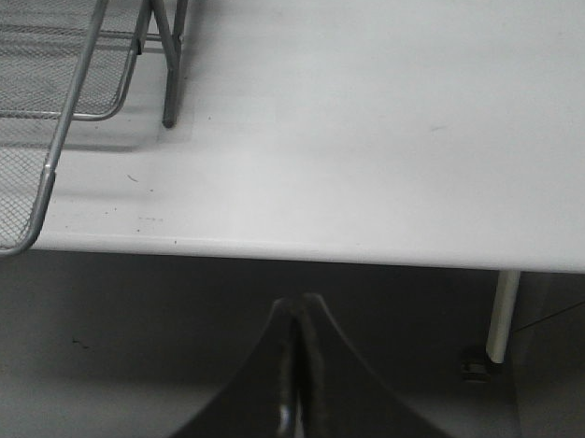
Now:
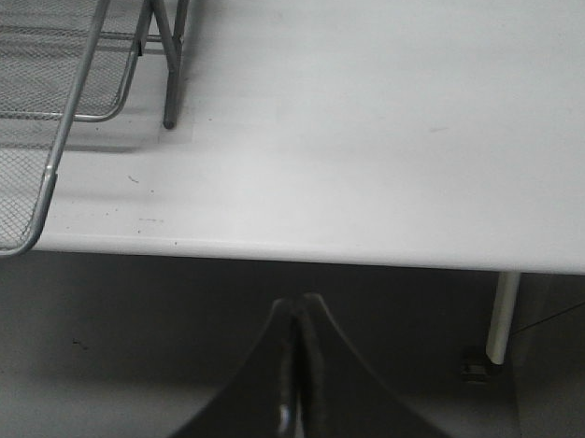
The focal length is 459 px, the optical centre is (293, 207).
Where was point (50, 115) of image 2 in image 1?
[49, 114]
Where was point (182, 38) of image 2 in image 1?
[182, 37]
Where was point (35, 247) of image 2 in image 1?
[33, 246]
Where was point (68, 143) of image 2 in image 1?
[67, 142]
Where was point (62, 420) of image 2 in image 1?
[62, 420]
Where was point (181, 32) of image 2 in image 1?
[181, 31]
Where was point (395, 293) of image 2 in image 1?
[395, 292]
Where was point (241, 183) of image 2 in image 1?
[241, 182]
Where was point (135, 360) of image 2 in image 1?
[135, 360]
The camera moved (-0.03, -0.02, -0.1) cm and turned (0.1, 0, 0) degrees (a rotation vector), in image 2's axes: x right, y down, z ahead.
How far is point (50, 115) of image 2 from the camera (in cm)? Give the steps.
In image 1: (49, 114)
Lens distortion: small
With the camera's turn undone = (49, 114) rotated by (-0.1, 0, 0) degrees = (49, 115)
Shift in x = 49 − 50 = -1 px, too small to triangulate
Estimated depth ≈ 37.2 cm
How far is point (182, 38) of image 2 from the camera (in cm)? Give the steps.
In image 1: (182, 37)
Lens distortion: small
With the camera's turn undone = (182, 37) rotated by (-0.1, 0, 0) degrees = (182, 38)
Shift in x = 182 − 182 = 0 px, too small to triangulate
Estimated depth ≈ 45.3 cm
